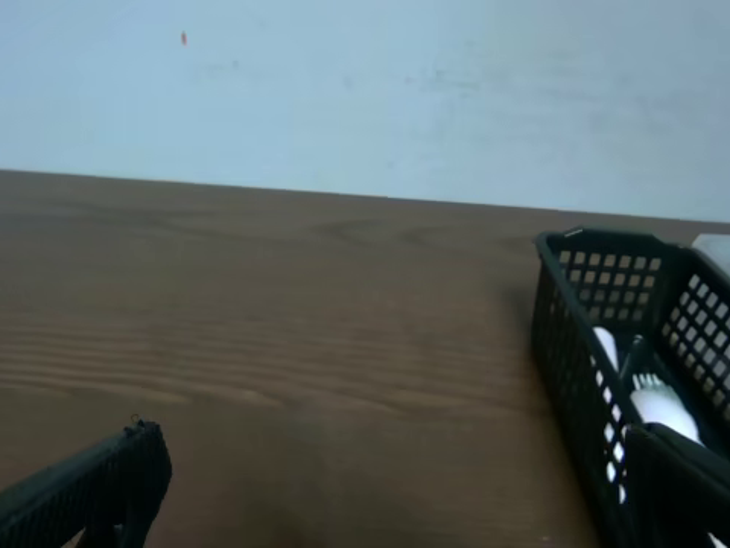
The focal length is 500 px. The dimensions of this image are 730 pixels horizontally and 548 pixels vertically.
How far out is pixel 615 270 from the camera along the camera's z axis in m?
0.373

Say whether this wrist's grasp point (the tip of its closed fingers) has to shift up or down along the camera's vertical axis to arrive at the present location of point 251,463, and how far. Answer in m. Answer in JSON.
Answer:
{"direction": "down", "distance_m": 0.073}

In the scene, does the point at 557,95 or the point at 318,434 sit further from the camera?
the point at 557,95

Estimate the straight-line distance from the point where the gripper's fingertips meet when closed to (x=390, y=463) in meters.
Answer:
0.207

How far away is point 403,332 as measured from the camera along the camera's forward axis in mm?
393

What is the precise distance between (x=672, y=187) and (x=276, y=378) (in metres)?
0.549

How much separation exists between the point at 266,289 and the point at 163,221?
0.565 ft

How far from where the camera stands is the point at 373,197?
2.016 feet

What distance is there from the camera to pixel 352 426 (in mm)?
309

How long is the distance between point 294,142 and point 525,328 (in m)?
0.341

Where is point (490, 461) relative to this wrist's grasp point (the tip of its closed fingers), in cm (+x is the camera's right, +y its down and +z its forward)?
(7.1, 7.9, 19.6)

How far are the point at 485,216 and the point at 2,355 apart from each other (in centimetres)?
47.7

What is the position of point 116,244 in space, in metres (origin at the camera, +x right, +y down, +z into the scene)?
(-0.235, -0.028, 0.481)

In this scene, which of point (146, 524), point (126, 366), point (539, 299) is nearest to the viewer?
point (146, 524)

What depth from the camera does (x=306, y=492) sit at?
269 mm

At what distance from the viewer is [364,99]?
0.548m

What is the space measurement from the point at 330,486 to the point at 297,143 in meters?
0.413

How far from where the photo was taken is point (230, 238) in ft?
1.654

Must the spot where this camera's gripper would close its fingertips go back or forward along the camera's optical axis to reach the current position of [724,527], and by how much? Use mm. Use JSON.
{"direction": "back", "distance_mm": 30}

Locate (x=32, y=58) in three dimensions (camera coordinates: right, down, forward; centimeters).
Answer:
(-35.5, -23.1, 54.5)

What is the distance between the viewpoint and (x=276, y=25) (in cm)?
51.2

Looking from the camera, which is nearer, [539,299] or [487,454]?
[487,454]

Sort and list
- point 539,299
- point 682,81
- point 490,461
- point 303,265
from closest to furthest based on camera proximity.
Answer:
point 490,461
point 539,299
point 303,265
point 682,81

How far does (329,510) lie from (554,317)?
0.188 metres

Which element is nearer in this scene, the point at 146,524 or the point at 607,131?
the point at 146,524

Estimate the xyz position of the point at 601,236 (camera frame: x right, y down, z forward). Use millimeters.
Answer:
(177, -28, 359)

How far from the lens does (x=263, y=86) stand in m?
0.547
